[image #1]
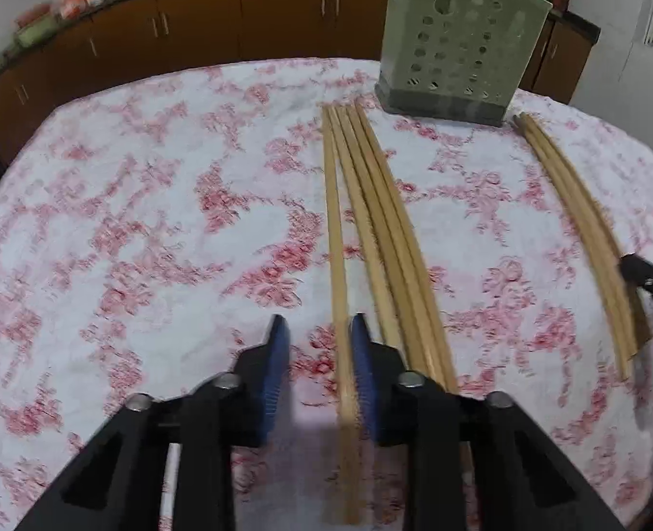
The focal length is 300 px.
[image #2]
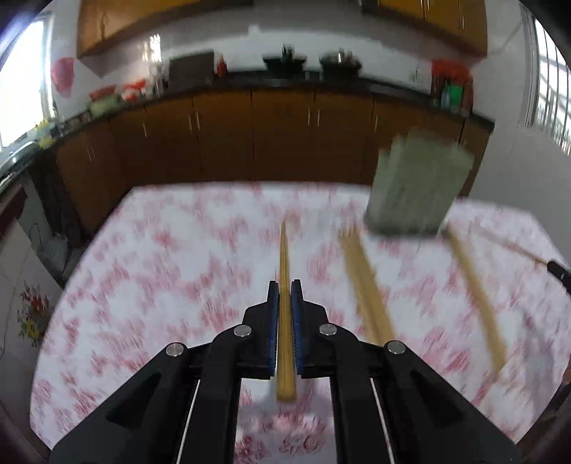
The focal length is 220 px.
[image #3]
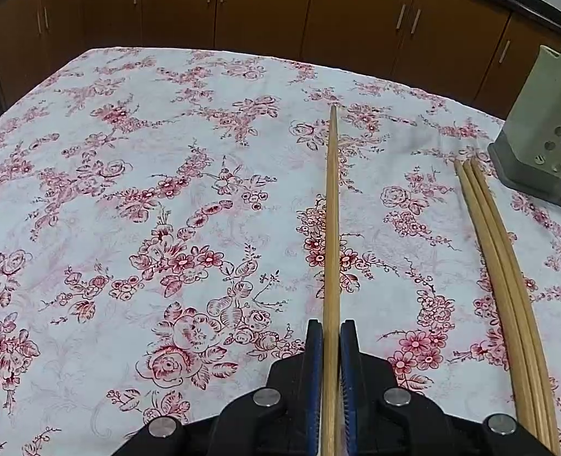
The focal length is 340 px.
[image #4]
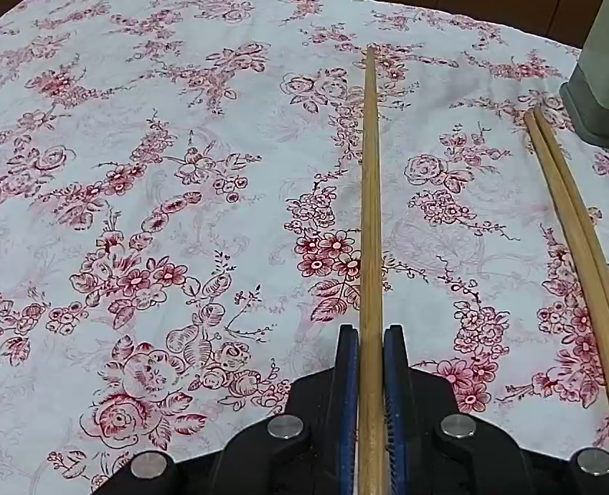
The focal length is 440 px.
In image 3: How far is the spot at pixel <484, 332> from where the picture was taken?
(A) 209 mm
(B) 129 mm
(B)

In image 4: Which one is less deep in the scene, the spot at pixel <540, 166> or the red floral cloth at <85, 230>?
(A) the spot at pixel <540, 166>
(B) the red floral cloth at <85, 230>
(B)

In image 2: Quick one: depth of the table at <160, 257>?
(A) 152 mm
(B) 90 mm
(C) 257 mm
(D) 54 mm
(C)

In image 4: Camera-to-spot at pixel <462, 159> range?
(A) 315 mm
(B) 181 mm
(B)

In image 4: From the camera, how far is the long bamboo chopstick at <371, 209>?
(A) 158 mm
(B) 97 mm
(A)

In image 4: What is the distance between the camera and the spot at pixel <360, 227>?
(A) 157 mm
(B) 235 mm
(A)

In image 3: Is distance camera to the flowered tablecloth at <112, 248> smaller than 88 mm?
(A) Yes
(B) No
(B)

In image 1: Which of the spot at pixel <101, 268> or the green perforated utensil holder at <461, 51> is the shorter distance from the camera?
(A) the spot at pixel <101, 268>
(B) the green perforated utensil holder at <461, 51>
(A)

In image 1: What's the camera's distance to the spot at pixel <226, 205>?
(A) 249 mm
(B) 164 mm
(B)

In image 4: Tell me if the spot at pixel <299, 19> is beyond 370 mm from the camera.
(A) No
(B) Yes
(A)

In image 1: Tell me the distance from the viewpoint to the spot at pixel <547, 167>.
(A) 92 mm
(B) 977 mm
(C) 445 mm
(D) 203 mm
(D)

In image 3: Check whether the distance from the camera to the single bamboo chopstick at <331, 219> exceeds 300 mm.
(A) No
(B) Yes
(A)

